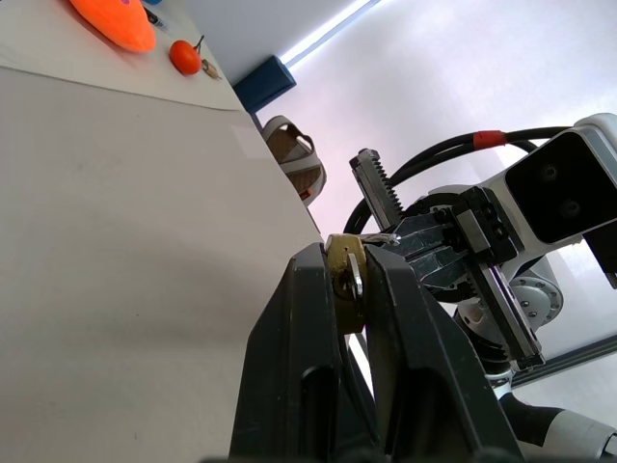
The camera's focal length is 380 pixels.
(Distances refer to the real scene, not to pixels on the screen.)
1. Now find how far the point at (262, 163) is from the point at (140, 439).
Looks like 18.5 inches.
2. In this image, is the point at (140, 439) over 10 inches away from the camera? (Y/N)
N
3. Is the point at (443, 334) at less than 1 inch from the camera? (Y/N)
N
